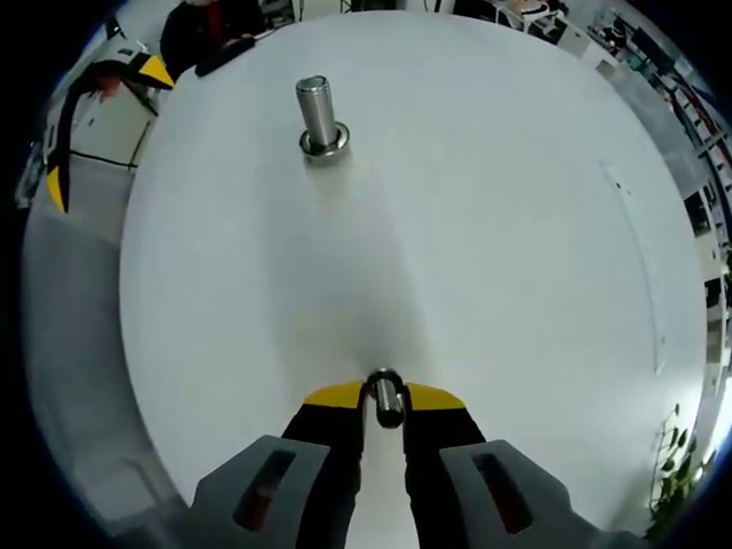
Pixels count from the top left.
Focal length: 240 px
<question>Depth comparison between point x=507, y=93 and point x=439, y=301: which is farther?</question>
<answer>Point x=507, y=93</answer>
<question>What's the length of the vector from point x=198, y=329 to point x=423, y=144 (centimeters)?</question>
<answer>21.9 centimeters</answer>
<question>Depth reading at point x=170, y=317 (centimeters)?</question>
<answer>13.9 centimeters</answer>
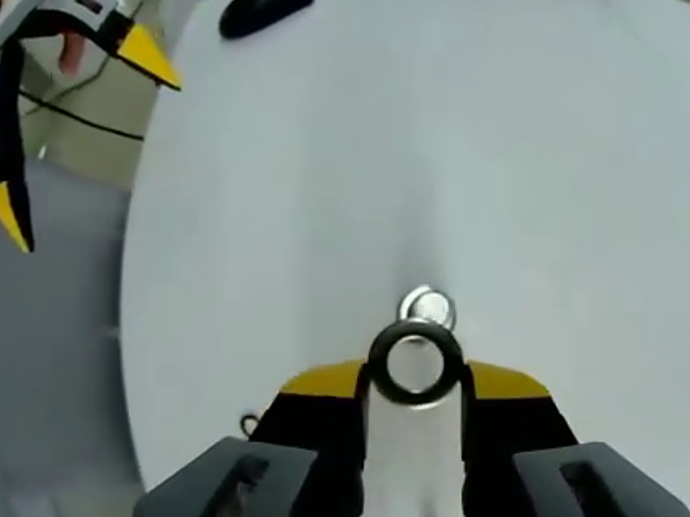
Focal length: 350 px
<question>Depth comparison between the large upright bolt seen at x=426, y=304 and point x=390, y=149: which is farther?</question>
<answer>Point x=390, y=149</answer>
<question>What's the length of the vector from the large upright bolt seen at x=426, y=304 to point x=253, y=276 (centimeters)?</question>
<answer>13.2 centimeters</answer>
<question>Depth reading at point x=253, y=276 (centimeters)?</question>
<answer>23.6 centimeters</answer>
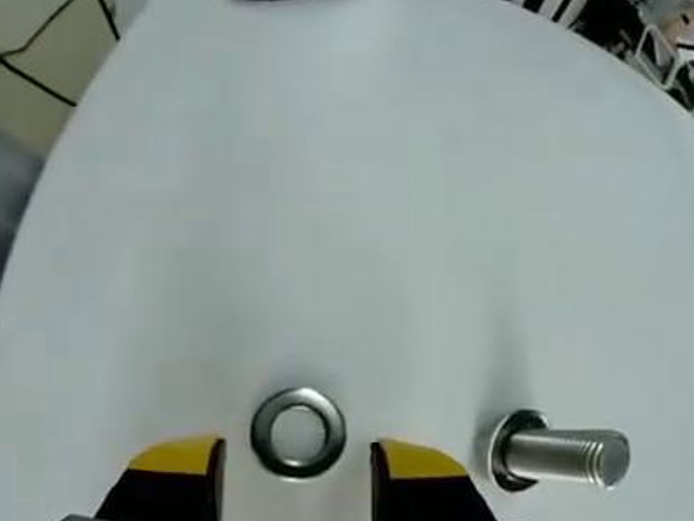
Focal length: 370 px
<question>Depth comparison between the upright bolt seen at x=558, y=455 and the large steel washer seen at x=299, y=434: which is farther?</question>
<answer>The large steel washer</answer>
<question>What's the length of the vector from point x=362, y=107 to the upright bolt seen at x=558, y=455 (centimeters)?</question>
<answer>18.6 centimeters</answer>
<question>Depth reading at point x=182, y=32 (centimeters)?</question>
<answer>20.5 centimeters</answer>
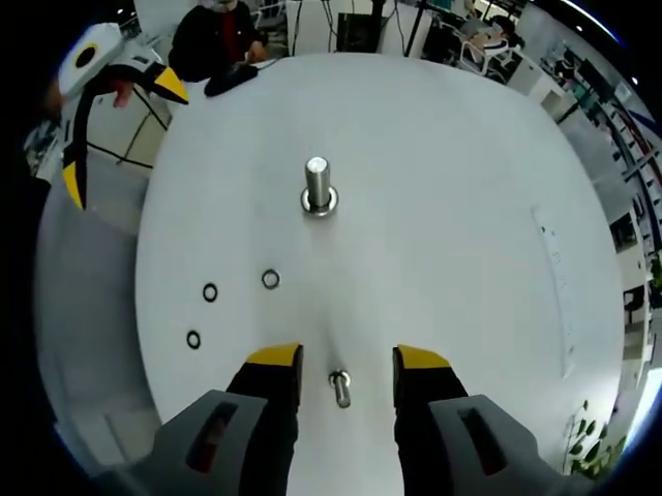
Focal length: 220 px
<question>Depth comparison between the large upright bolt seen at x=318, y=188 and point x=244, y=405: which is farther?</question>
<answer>The large upright bolt seen at x=318, y=188</answer>
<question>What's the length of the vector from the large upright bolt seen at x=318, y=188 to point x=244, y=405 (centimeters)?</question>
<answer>15.7 centimeters</answer>
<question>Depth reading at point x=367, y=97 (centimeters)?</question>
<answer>28.2 centimeters</answer>
